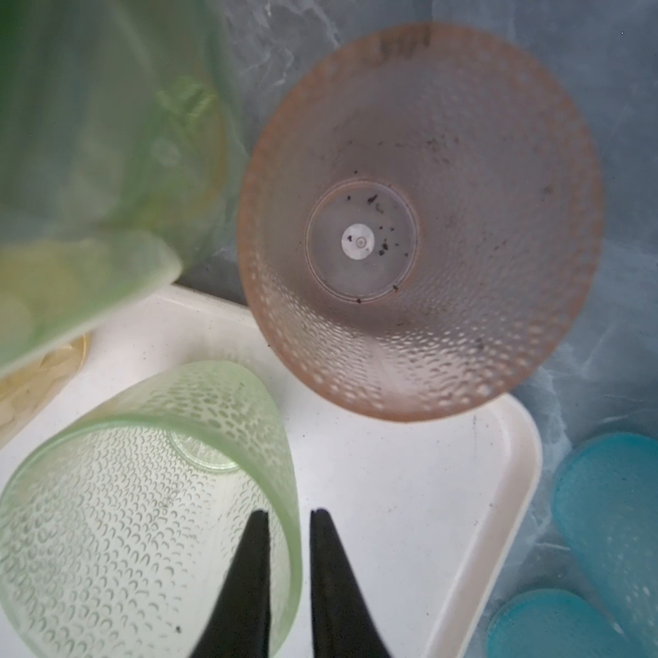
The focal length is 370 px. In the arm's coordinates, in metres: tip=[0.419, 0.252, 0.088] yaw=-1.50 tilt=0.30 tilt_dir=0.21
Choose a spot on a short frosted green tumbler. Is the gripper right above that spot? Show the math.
Short frosted green tumbler: at (127, 597)
Going straight down, the gripper lands at: (291, 529)
Offset right in the picture ≈ -0.047 m
Offset up in the picture ≈ -0.027 m
Picture right, in the arm's axes = (cos(yaw), sin(yaw)) = (cos(-1.50), sin(-1.50)) = (0.071, -0.997)
Picture up, in the arm's axes = (-sin(yaw), cos(yaw)) = (0.997, 0.071)
Move = offset right × picture right + offset up × picture up = -0.047 × (0.071, -0.997) + (-0.027) × (0.997, 0.071) = (-0.030, 0.045) m
Goal = tip + move = (0.419, 0.252) + (-0.030, 0.045) = (0.389, 0.297) m
Length of the move = √((-0.030)² + 0.045²) = 0.054 m
Lined up (within 0.02 m)? 0.054 ≥ 0.02, so no
